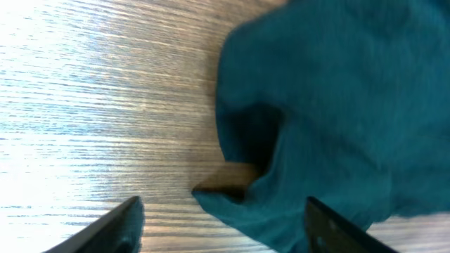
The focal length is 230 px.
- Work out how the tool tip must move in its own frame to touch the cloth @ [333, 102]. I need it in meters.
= 0.070 right; 0.023 up; 0.067 forward
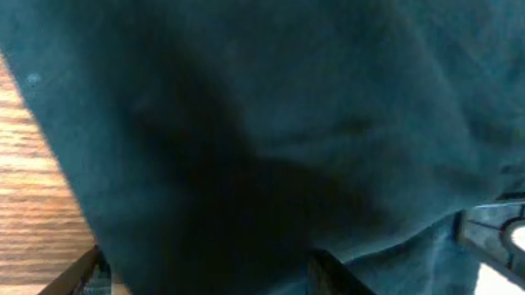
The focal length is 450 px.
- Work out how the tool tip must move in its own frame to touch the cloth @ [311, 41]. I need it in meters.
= 0.022 right; 0.043 up; 0.023 forward
